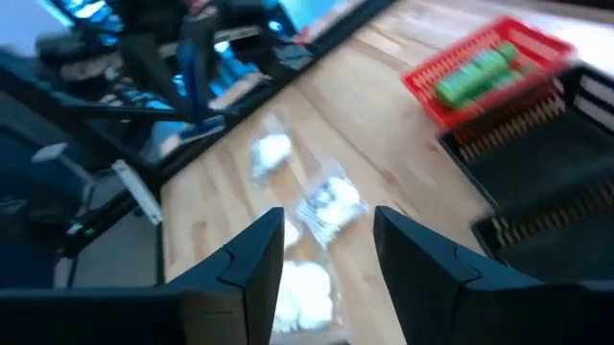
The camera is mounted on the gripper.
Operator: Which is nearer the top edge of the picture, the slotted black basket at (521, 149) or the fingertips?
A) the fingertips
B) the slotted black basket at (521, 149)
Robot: B) the slotted black basket at (521, 149)
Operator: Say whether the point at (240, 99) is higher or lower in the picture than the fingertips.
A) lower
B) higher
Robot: B) higher
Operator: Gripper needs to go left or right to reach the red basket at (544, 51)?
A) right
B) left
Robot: A) right
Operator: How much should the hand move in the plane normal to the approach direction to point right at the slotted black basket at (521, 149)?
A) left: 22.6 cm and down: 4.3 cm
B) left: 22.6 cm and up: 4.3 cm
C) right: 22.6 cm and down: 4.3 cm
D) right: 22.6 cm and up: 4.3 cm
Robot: C) right: 22.6 cm and down: 4.3 cm
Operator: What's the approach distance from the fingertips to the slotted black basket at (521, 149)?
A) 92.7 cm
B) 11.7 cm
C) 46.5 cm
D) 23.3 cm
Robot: D) 23.3 cm
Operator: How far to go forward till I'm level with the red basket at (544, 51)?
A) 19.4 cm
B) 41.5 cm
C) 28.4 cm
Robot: C) 28.4 cm
